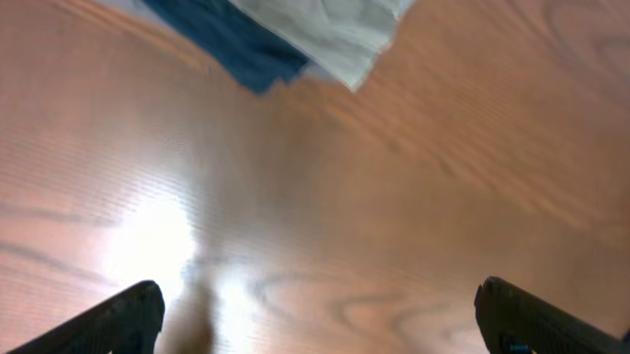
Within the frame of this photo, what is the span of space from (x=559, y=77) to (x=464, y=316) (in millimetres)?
372

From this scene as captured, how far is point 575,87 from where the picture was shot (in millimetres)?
462

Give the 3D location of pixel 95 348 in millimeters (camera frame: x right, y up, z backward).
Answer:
(-46, -36, -70)

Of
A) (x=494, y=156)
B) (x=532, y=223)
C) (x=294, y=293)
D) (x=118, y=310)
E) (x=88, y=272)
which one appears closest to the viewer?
(x=118, y=310)

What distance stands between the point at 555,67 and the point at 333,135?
0.327 meters

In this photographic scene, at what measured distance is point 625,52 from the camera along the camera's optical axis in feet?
1.537

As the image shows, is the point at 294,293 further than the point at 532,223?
No

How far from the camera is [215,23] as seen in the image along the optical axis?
0.310 m

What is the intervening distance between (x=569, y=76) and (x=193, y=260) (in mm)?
552

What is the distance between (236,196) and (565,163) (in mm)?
478

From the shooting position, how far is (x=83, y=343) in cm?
6.7

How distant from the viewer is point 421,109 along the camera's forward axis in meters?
0.411

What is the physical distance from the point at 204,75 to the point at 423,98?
25.5 cm

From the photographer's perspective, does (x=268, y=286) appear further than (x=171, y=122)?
Yes

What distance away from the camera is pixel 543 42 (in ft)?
1.416

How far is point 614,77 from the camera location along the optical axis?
1.556 ft

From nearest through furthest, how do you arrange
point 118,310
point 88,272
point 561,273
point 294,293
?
point 118,310, point 88,272, point 294,293, point 561,273

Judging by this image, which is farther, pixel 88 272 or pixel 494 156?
pixel 494 156

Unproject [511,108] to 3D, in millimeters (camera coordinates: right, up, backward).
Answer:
(264, 92, -443)

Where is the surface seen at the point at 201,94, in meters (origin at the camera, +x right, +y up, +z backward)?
(-0.117, 0.085, -0.346)

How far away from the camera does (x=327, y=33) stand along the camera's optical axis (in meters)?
0.308

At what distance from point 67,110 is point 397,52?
0.349 metres

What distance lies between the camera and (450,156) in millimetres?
437
